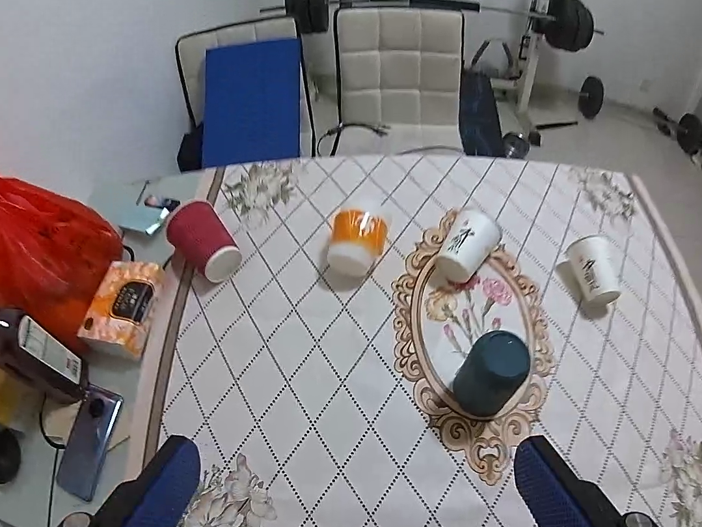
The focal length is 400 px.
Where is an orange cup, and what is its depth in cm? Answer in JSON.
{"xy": [356, 242], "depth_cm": 49.2}
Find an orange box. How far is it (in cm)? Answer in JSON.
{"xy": [121, 301], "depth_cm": 47.8}
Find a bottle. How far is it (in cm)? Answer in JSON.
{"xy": [37, 356], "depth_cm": 37.1}
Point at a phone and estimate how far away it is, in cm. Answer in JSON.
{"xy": [89, 451], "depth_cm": 42.2}
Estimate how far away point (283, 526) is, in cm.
38.6
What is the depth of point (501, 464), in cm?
40.7
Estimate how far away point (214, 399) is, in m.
0.46
